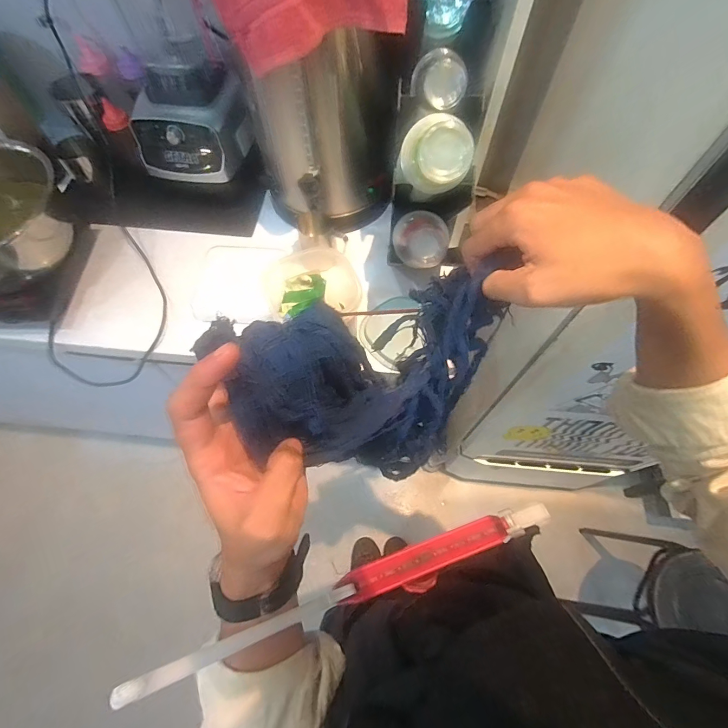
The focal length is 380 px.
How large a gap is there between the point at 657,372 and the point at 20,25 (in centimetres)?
133.2

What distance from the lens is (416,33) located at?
0.58 meters

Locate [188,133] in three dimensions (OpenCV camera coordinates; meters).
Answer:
(-0.334, -0.440, 0.732)

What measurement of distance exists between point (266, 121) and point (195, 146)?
0.581ft

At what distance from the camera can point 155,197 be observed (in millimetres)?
879

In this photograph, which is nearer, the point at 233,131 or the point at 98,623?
the point at 233,131

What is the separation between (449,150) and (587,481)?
1.40 metres

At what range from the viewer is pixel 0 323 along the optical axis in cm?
74.3

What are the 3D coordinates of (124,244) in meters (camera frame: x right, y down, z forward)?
(-0.498, -0.250, 0.800)

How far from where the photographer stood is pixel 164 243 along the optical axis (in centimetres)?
79.7

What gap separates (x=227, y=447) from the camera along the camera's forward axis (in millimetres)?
226

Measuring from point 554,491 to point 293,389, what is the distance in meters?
1.54

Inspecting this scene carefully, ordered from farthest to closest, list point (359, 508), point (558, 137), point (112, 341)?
point (359, 508) → point (558, 137) → point (112, 341)

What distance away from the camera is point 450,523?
1475mm

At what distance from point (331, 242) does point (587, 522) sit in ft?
4.60

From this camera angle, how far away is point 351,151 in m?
0.72

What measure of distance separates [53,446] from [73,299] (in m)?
1.15

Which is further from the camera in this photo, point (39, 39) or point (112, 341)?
point (39, 39)

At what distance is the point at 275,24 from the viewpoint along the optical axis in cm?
45.6

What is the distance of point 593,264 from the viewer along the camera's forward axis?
0.23 metres

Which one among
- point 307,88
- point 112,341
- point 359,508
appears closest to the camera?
point 307,88

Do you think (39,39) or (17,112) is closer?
(17,112)

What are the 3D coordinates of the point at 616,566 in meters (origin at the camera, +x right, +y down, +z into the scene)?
(0.899, 0.723, 1.369)
